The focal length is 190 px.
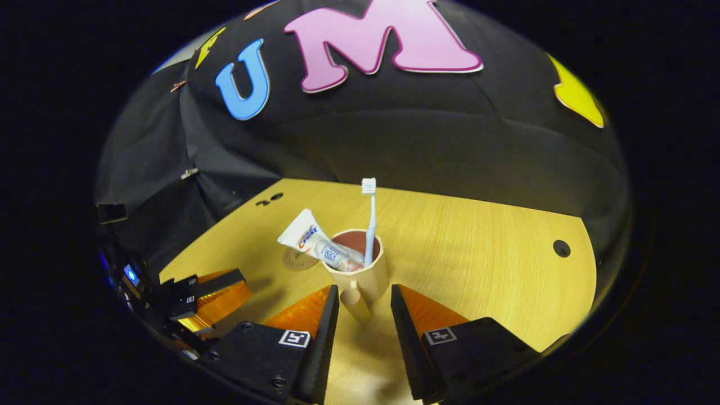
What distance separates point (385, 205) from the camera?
0.43 metres

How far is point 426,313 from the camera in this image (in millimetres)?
90

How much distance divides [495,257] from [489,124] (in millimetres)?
261

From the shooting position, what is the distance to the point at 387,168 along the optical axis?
43.1 cm

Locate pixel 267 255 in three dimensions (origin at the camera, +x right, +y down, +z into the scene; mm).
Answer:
(-207, 120, 353)

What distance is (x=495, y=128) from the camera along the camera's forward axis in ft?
0.73

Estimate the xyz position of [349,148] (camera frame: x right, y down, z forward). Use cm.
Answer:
(-2.8, -16.6, 42.8)

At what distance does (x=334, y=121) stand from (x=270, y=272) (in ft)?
1.29

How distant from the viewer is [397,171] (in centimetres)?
42.5

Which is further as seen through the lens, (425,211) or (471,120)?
(425,211)

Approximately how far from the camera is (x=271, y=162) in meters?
0.63

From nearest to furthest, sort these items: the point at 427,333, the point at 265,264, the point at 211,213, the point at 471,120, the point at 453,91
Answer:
the point at 427,333, the point at 453,91, the point at 471,120, the point at 265,264, the point at 211,213

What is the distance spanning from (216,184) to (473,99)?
1121mm

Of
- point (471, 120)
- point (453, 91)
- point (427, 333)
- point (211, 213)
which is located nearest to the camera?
point (427, 333)

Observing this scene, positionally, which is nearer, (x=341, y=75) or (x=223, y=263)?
(x=341, y=75)

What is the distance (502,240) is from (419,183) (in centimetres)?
24.9

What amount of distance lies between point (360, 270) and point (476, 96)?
34.4 cm

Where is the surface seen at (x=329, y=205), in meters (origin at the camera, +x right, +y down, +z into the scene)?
(-0.085, -0.006, 0.493)

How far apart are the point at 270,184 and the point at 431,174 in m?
0.71

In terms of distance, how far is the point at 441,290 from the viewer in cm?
21.0

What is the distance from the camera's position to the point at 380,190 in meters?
0.50

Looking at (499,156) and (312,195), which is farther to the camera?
(312,195)

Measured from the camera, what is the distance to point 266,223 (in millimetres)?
478
